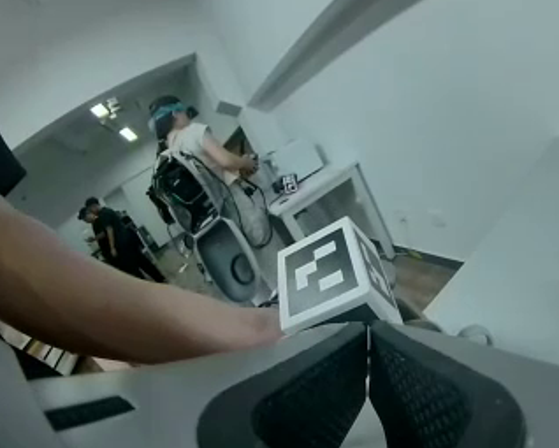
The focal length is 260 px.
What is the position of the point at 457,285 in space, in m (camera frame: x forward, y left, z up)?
(0.367, -0.282, -0.110)

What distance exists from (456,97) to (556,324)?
0.850 meters

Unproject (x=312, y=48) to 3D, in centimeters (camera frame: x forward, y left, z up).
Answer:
(127.5, -12.7, 95.0)

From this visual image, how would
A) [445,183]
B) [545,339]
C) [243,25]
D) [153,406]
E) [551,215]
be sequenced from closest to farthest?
[153,406]
[545,339]
[551,215]
[445,183]
[243,25]

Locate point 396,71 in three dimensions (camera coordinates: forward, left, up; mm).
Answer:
(908, -448, 632)

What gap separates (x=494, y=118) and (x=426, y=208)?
649 millimetres

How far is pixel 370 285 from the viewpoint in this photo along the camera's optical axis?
147mm

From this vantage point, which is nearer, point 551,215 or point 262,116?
point 551,215

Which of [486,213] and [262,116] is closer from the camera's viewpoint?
[486,213]

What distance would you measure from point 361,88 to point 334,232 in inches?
48.06

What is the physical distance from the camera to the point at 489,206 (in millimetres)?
865

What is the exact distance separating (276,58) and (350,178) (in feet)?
2.768

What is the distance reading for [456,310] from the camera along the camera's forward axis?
33.3cm

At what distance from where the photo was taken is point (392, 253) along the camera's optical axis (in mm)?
1764

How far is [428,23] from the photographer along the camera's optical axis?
66.1 cm

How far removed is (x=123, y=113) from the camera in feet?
15.812

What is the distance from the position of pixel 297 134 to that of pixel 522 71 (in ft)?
5.516

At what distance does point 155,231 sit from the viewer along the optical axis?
5526 mm

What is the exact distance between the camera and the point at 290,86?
173.1 centimetres

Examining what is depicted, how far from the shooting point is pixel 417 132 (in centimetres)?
100.1

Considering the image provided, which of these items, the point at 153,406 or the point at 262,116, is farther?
the point at 262,116

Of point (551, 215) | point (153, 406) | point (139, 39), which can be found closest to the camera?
point (153, 406)

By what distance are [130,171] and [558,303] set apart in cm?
608.8
